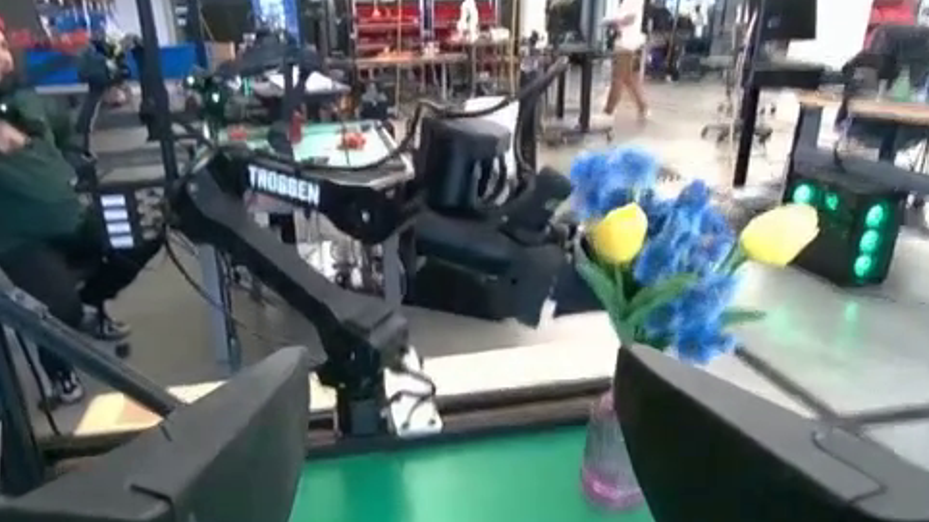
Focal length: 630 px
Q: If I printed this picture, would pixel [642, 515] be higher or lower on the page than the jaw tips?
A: Lower
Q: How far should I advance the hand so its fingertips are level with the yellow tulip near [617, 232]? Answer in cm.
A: 33.4
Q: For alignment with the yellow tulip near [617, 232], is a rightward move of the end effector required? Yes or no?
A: Yes
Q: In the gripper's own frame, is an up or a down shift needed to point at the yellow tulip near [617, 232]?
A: down
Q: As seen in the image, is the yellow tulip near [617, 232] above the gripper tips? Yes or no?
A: Yes
